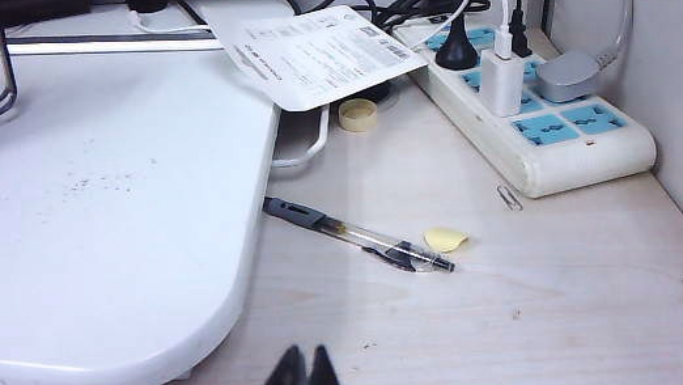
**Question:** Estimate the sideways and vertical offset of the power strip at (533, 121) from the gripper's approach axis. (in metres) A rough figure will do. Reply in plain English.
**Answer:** In the gripper frame, pointing the fingers straight at the power strip at (533, 121) calls for a shift of 0.12 m right and 0.13 m down.

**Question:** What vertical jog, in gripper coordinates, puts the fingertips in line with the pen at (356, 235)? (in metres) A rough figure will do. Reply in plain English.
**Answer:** The gripper's vertical error to the pen at (356, 235), expressed in its own frame, is 0.17 m down.

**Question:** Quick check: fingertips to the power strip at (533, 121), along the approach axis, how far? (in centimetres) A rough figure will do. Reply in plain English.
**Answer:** The approach-axis offset between the TCP and the power strip at (533, 121) is 30 cm.

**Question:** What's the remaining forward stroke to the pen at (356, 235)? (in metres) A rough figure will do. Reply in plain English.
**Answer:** The axial distance from the jaws to the pen at (356, 235) is 0.22 m.

